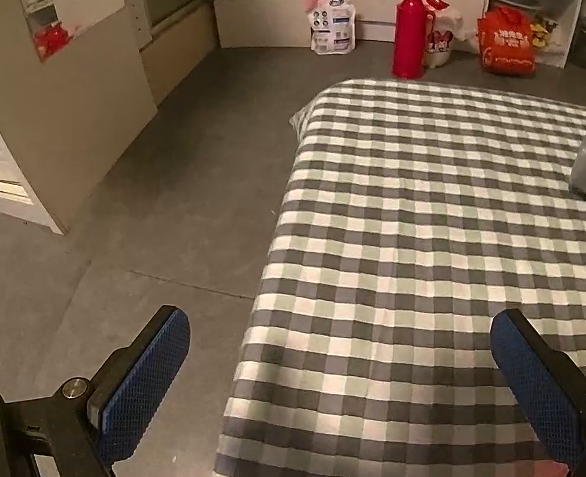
Q: In this picture, how far from the camera is the spot at pixel (271, 209)? Reply in plain English.
A: The depth is 92.9 cm.
Q: Distance of the spot at pixel (522, 147) from the lens? Reply in plain English.
A: Depth: 24.3 cm.
Q: Give an estimate of the distance between the spot at pixel (257, 97) and the spot at pixel (59, 193). Reply in plain English.
A: 76.8 cm
Q: What's the depth to the spot at pixel (257, 97)? Reply in plain English.
A: About 128.1 cm.
Q: the depth at the spot at pixel (177, 101)? Reply in plain English.
A: 133.5 cm, roughly.
